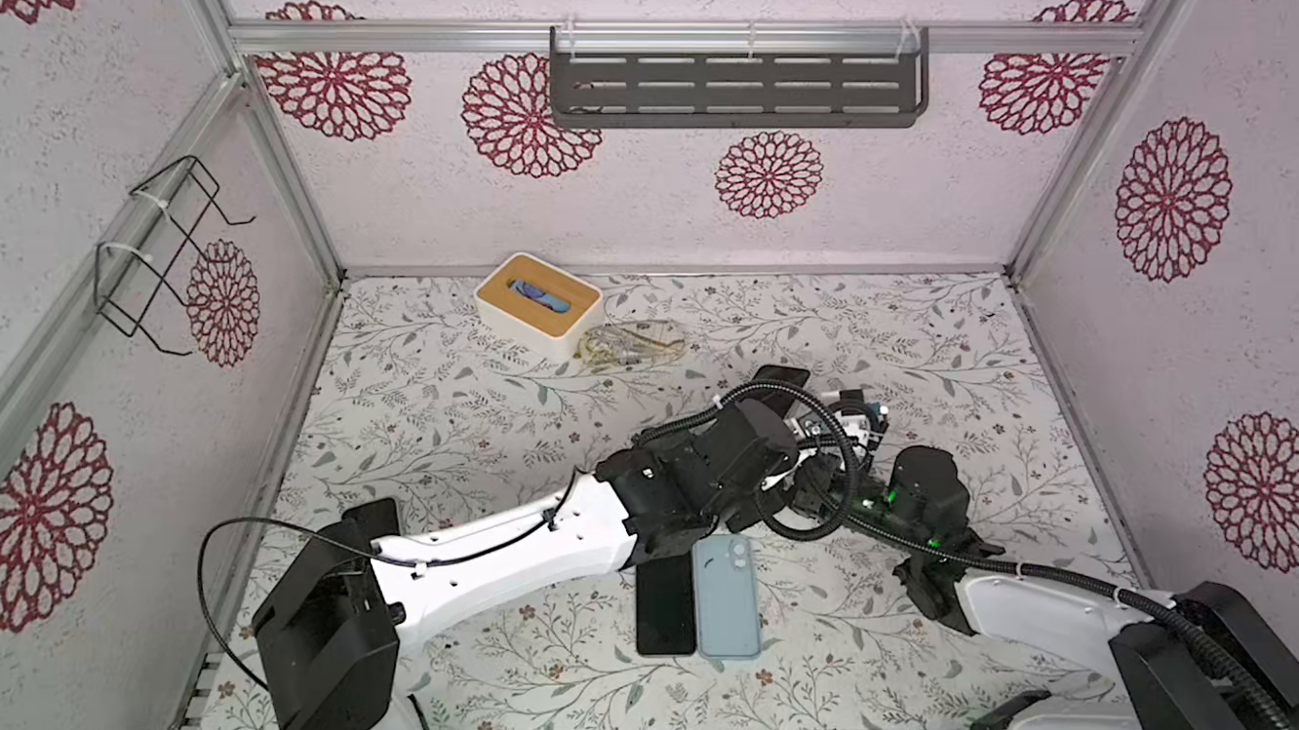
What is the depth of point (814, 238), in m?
1.253
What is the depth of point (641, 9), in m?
0.934
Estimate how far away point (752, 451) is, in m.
0.577
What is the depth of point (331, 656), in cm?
42.2
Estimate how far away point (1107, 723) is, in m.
0.548
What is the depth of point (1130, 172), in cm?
101.7
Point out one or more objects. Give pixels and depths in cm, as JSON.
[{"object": "white tissue box wooden lid", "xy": [545, 311], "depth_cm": 110.6}, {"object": "clear plastic bag", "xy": [614, 346], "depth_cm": 110.0}, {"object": "black wire rack", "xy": [127, 279], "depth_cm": 74.0}]
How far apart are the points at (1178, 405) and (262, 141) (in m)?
1.285
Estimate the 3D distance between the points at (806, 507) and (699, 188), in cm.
60.1
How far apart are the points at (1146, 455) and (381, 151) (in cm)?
117.8
